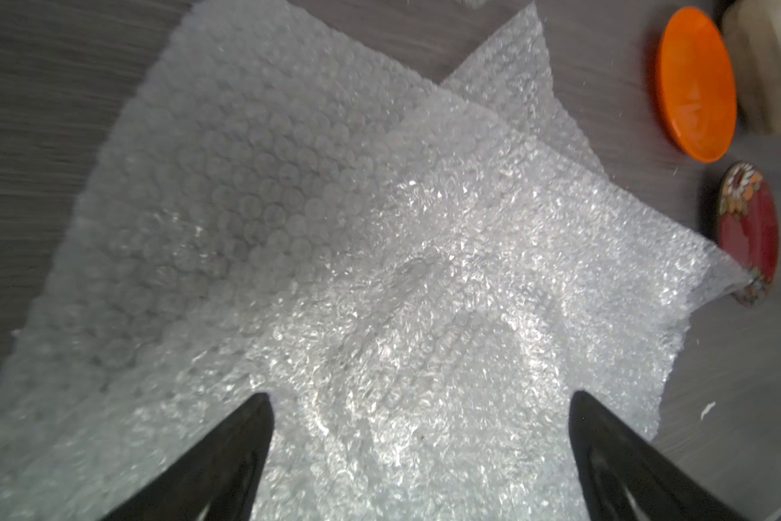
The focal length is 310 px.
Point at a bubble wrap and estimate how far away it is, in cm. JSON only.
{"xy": [338, 239], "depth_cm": 16.4}
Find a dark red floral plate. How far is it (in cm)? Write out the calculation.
Position in the image: (747, 224)
Opposite edges: (744, 162), (750, 305)
Apparent size = sqrt((750 - 744)^2 + (305 - 162)^2) = 143 px
Real size: about 15.9 cm
Distance from the camera = focal length * real size / apparent size = 310 * 15.9 / 143 = 34.5 cm
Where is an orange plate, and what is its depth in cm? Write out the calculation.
Position in the image: (695, 74)
Opposite edges: (688, 7), (702, 161)
Apparent size = sqrt((702 - 688)^2 + (161 - 7)^2) = 155 px
Real size: about 15.3 cm
Distance from the camera = focal length * real size / apparent size = 310 * 15.3 / 155 = 30.6 cm
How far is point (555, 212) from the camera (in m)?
0.21
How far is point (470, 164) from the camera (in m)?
0.19
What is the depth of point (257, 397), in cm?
9.0
